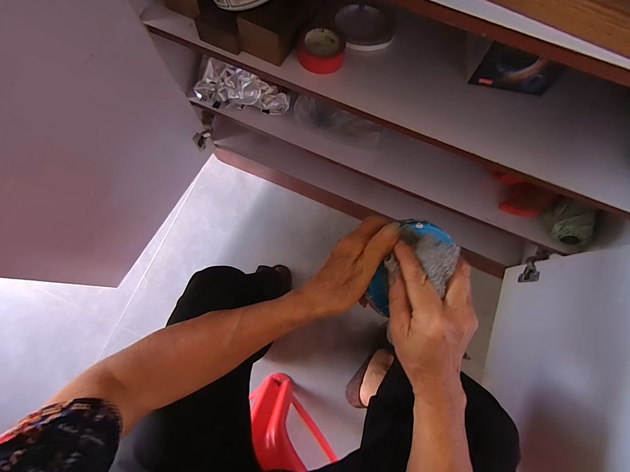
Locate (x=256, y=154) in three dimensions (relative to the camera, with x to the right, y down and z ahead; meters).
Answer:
(-0.149, -0.209, 0.784)

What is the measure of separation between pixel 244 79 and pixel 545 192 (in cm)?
55.0

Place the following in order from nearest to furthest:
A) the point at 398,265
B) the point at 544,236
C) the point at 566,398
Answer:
the point at 398,265
the point at 566,398
the point at 544,236

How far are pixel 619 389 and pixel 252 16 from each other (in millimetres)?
657

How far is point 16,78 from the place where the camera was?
33.4 cm

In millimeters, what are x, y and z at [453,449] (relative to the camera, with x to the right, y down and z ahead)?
(118, 181, 260)

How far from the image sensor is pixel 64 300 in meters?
0.770

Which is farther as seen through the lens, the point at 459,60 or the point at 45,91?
the point at 459,60

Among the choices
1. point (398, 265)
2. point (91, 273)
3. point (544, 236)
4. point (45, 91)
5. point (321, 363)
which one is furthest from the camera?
point (321, 363)

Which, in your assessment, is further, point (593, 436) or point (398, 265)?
point (593, 436)

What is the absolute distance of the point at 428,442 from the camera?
26.4cm

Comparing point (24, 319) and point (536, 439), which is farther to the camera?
point (24, 319)

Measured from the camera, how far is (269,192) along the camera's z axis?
819 mm

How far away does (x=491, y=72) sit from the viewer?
1.351ft

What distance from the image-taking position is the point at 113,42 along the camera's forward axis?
40.9 cm

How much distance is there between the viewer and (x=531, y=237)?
21.35 inches

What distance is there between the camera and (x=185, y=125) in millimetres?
612

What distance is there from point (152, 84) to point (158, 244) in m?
0.433

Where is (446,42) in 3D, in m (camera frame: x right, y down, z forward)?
(0.190, -0.280, 0.440)

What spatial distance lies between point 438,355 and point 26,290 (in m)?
0.947

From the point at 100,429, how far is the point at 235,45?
448mm

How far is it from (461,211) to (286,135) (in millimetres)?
379

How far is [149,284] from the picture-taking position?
2.569 ft
